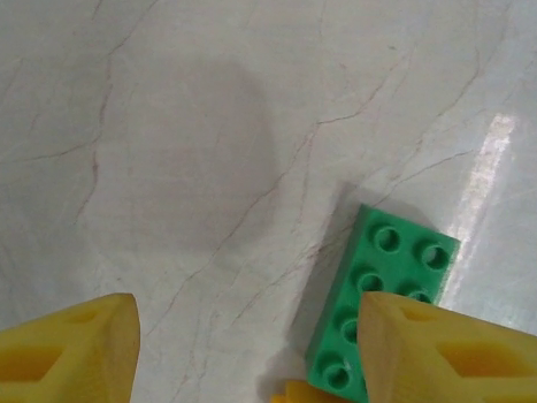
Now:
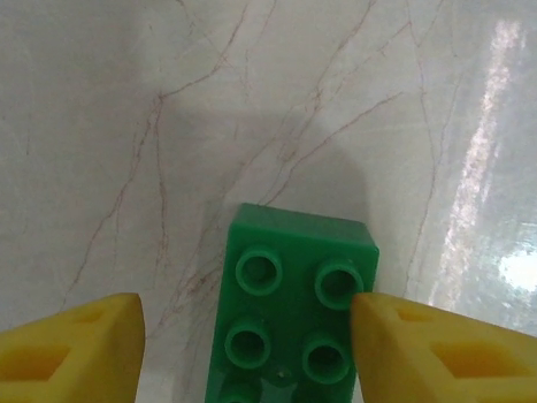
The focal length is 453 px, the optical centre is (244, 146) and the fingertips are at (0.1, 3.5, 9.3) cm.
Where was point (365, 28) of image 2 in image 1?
[456, 106]
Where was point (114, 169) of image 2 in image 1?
[276, 164]
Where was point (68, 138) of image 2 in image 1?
[249, 137]
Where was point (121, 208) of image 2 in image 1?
[274, 191]
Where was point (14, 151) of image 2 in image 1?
[208, 138]
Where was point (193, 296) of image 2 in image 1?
[311, 260]
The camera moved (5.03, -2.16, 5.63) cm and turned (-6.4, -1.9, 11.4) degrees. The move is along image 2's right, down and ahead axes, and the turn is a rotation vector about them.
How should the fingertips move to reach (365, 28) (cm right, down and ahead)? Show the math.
Same point in image 1: (456, 106)
Lens distortion: small
Without the rotation = (456, 106) rotated by (6.4, 1.9, -11.4) degrees = (462, 9)
Shift in x = 462 − 365 = 97 px
Pixels from centre = 462 − 244 = 218 px
Depth = (focal length × move right − pixels from centre × move ahead) / shift = (453 × 5.03 − 218 × 5.63) / 97 = (2278.59 − 1227.34) / 97 = 1051.25 / 97 = 10.8 cm
Right of the camera = (x − centre x) × depth / focal length = (365 − 244) × 10.8 / 453 = 2.9 cm
Down from the camera = (y − centre y) × depth / focal length = (28 − 146) × 10.8 / 453 = -2.8 cm
Offset = (right, down, depth) − fingertips = (2.9, -2.8, 10.8) − (0.1, 3.5, 9.3) = (2.8, -6.3, 1.5) cm
Would the fingertips close on that exact spot? no
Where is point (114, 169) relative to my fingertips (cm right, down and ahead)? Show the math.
Same point in image 1: (276, 164)
Lens distortion: small
Without the rotation = (276, 164) rotated by (6.4, 1.9, -11.4) degrees = (289, 105)
Shift in x = 289 − 114 = 175 px
Pixels from centre = 289 − 244 = 45 px
Depth = (focal length × move right − pixels from centre × move ahead) / shift = (453 × 5.03 − 45 × 5.63) / 175 = (2278.59 − 253.35) / 175 = 2025.24 / 175 = 11.6 cm
Right of the camera = (x − centre x) × depth / focal length = (114 − 244) × 11.6 / 453 = -3.3 cm
Down from the camera = (y − centre y) × depth / focal length = (169 − 146) × 11.6 / 453 = 0.6 cm
Offset = (right, down, depth) − fingertips = (-3.3, 0.6, 11.6) − (0.1, 3.5, 9.3) = (-3.4, -2.9, 2.3) cm
Would the fingertips close on that exact spot? no
